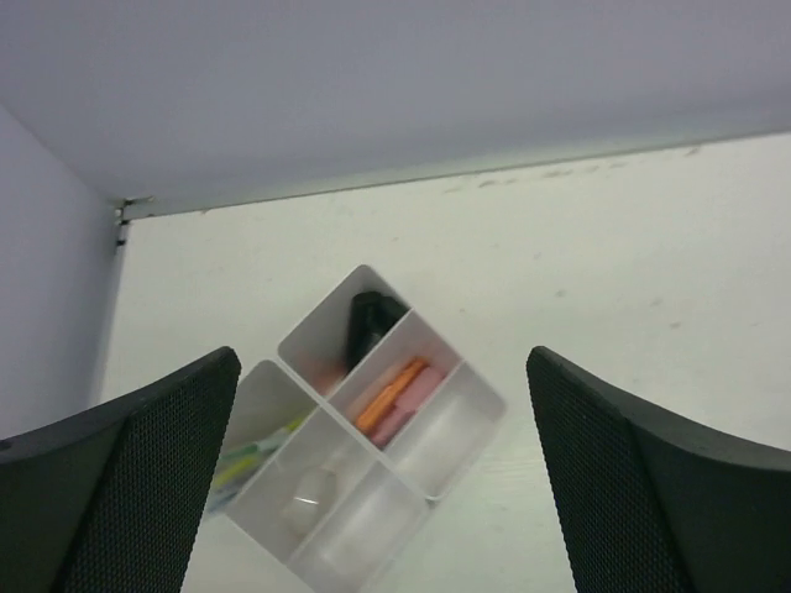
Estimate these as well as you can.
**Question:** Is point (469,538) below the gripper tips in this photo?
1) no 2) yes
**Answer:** 2

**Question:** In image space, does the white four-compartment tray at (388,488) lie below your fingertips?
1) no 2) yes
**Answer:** 2

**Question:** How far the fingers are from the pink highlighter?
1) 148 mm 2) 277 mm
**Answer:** 2

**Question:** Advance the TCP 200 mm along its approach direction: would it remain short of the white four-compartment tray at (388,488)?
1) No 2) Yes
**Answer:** 1

